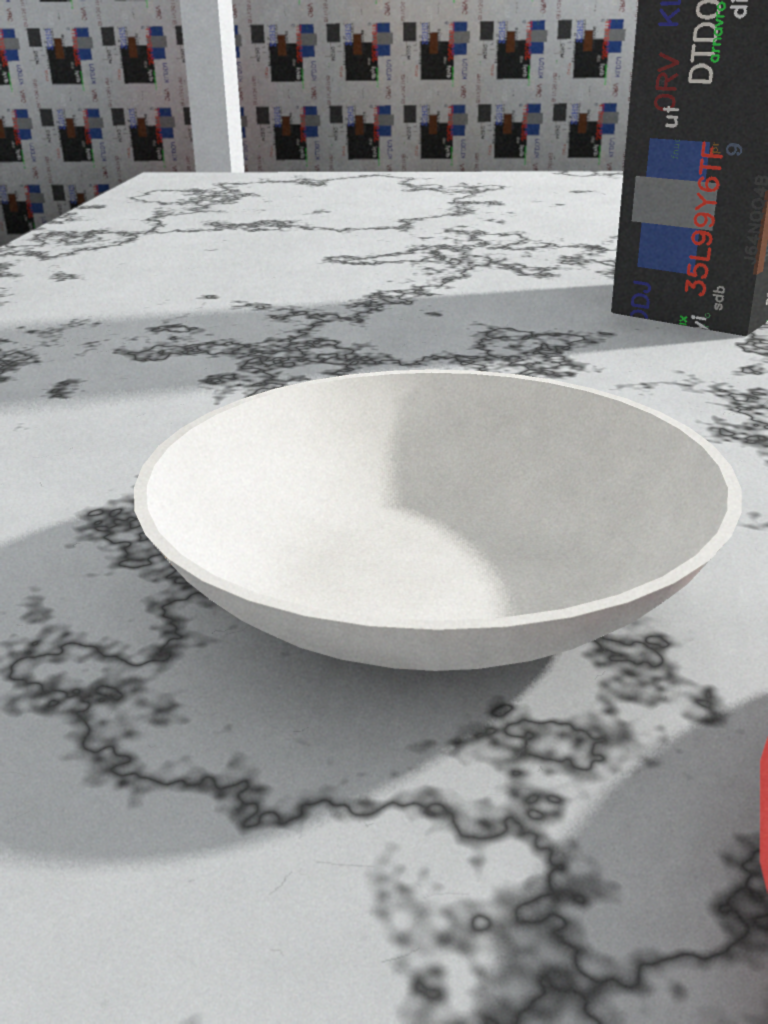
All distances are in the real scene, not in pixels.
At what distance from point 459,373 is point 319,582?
0.292 feet

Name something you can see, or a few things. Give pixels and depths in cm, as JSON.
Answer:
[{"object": "bowl", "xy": [437, 514], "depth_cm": 29.2}]

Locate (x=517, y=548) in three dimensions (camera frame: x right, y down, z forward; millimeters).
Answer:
(36, 10, 273)

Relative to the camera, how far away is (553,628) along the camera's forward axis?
0.626ft

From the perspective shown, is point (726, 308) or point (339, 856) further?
point (726, 308)

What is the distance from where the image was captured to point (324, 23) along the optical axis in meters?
2.627

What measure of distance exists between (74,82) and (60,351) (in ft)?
8.589

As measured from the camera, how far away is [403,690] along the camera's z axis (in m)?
0.225

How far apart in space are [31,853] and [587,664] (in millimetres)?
124

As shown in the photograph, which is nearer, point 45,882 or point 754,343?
point 45,882

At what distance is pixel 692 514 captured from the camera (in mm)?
247

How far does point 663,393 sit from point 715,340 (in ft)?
0.249

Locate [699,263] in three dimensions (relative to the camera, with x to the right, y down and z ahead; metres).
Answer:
(0.140, -0.110, 0.451)

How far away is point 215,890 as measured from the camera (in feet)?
0.575

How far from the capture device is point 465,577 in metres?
0.260

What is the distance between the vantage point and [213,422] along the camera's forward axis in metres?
0.282

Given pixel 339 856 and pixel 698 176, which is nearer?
pixel 339 856

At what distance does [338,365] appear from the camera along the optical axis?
0.424m
